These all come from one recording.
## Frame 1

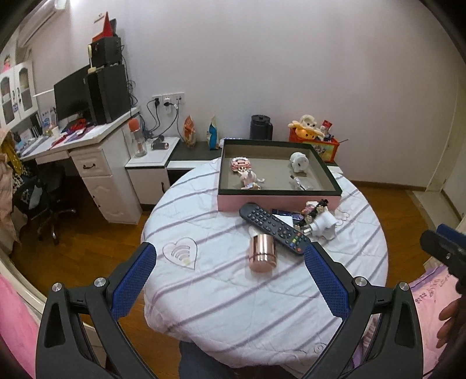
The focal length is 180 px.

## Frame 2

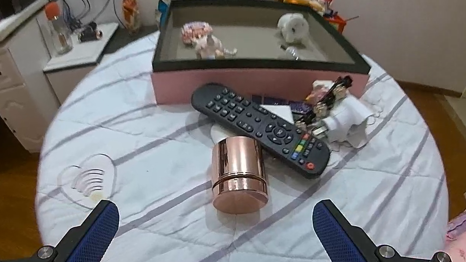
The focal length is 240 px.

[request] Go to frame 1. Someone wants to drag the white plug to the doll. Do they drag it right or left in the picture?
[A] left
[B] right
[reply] A
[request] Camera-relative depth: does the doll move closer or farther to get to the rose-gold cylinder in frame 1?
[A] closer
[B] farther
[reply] A
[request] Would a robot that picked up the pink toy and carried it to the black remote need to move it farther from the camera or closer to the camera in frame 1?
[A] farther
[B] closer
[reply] B
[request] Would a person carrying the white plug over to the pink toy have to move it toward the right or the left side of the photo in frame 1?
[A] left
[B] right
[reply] A
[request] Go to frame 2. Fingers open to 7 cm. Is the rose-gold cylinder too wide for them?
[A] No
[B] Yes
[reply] A
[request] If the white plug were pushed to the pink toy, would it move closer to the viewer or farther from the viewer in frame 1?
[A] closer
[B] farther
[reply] B
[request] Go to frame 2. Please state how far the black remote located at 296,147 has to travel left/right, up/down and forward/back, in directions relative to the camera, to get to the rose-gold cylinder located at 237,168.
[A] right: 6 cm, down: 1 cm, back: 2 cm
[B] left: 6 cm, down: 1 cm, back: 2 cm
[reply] B
